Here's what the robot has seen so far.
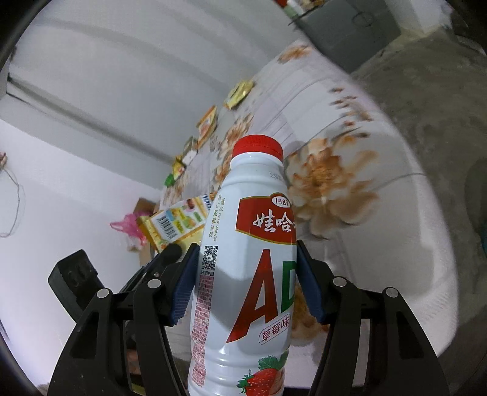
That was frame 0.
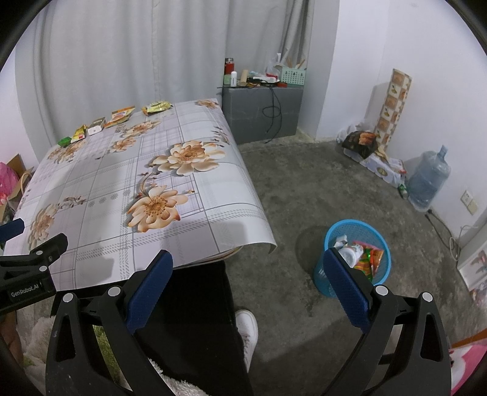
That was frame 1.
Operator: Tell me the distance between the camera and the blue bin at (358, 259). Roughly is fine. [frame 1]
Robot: Roughly 51 cm.
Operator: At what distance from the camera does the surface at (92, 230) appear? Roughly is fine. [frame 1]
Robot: Roughly 21 cm.
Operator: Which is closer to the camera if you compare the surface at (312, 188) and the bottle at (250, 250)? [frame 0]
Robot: The bottle at (250, 250).
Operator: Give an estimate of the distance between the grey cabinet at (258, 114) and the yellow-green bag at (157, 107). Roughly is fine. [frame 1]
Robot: Roughly 78 cm.
